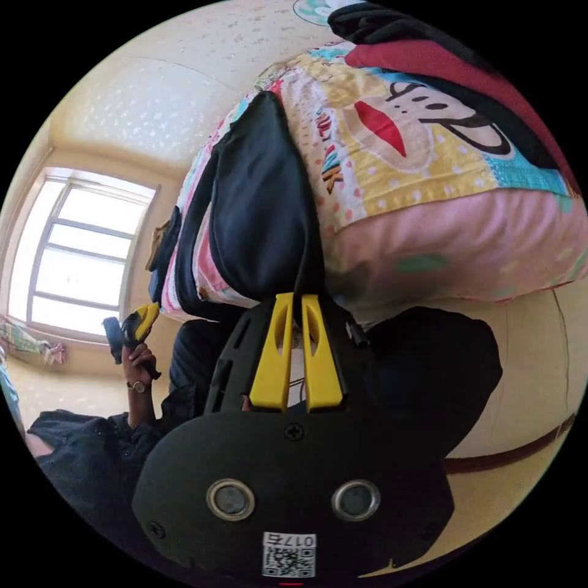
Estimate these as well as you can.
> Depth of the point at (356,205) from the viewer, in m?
0.152
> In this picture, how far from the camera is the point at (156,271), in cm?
85.1
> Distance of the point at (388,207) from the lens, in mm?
132
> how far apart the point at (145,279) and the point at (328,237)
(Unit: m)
2.199
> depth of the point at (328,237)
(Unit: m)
0.184
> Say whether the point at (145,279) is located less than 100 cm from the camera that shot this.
no
